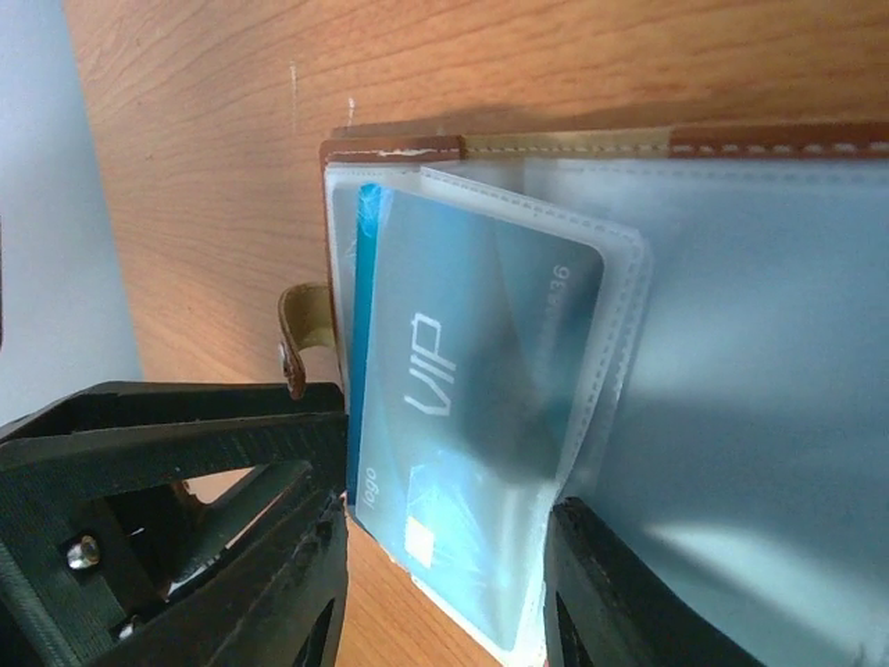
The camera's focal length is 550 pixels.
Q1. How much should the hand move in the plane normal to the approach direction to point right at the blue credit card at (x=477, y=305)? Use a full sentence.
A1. The gripper should go 4 millimeters to the right and 32 millimeters up.

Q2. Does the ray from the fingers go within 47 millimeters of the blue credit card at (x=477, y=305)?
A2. Yes.

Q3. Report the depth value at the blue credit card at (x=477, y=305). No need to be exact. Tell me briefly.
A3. Depth: 97 millimeters.

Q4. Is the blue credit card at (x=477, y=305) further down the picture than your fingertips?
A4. No.

